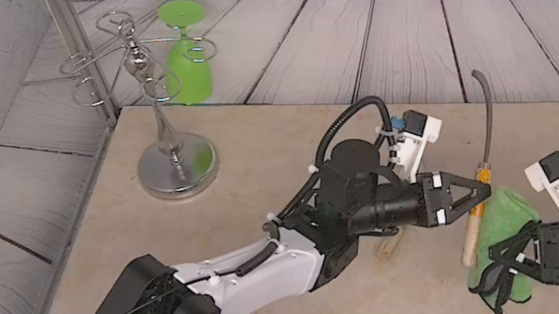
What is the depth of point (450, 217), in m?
0.74
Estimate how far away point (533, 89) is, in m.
1.25
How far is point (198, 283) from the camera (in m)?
0.52
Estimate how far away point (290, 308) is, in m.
0.95
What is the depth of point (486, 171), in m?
0.78
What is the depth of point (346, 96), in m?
1.26
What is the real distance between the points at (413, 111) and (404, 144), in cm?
4.3
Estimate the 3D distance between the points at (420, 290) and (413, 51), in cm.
46.5
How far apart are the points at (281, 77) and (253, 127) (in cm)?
11.7
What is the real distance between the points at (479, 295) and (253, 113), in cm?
66.4
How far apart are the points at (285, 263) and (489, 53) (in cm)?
72.9
